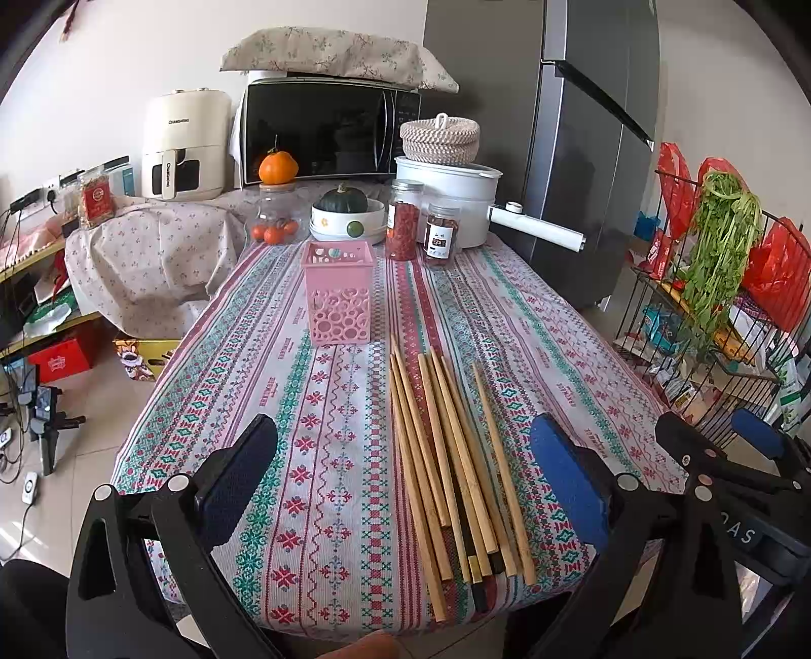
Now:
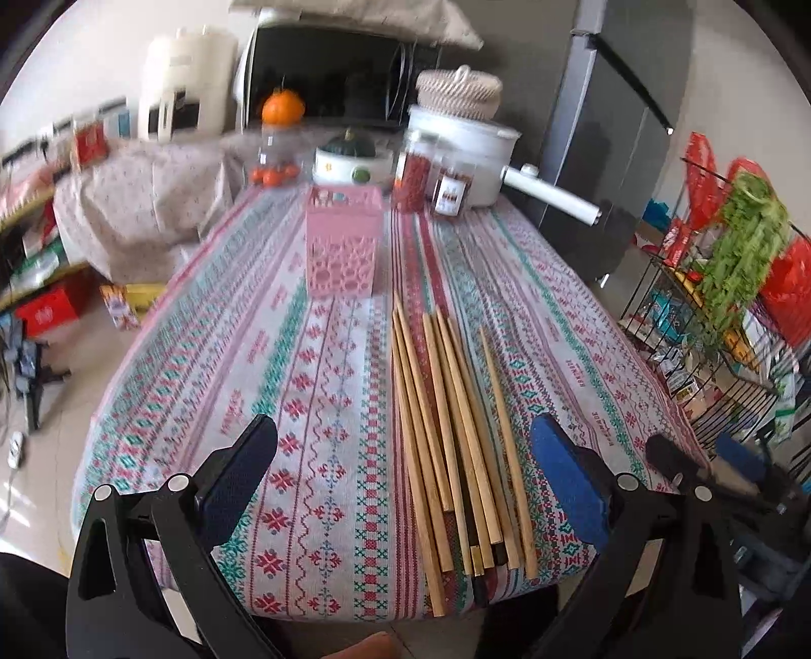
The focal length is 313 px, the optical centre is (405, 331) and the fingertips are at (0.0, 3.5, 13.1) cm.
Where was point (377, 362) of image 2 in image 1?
[377, 400]
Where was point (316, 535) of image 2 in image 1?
[325, 552]
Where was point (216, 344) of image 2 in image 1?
[230, 391]
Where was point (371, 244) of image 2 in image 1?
[366, 294]
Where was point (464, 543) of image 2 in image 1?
[462, 554]
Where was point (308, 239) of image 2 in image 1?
[309, 293]
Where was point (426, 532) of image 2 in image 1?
[426, 545]
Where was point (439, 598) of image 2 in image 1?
[441, 606]
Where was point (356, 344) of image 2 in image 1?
[358, 386]
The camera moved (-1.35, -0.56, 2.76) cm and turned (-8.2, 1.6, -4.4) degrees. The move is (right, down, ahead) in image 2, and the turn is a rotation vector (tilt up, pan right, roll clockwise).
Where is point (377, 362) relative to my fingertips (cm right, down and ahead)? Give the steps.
Match in image 1: (377, 400)
Lens distortion: small
Without the rotation = (377, 400) rotated by (8.2, -1.6, 4.4) degrees = (365, 352)
Disparity in x = 365 - 377 = -12 px
Pixels from centre = 365 - 405 = -40 px
Depth = (focal length * move right - pixels from centre * move ahead) / disparity = (313 * (-1.35) - (-40) * 2.76) / (-12) = (-422.55 - (-110.4)) / (-12) = -312.15 / (-12) = 26.0 cm
Right of the camera = (x - centre x) * depth / focal length = (377 - 405) * 26.0 / 313 = -2.3 cm
Down from the camera = (y - centre y) * depth / focal length = (362 - 331) * 26.0 / 313 = 2.6 cm
From the fingertips = (right, down, depth) - fingertips = (-2.3, 2.6, 26.0) - (0.0, 3.5, 13.1) = (-2.3, -0.9, 12.9) cm
If I closed now, would that point be between the fingertips? no
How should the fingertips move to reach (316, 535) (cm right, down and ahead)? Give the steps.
Match in image 1: (325, 552)
Lens distortion: too large to triangulate
Estimated depth: about 14.6 cm
Right of the camera: about -5.1 cm
Down from the camera: about 11.7 cm
From the fingertips = (right, down, depth) - fingertips = (-5.1, 11.7, 14.6) - (0.0, 3.5, 13.1) = (-5.1, 8.2, 1.5) cm
If I closed now, would that point be between the fingertips? no
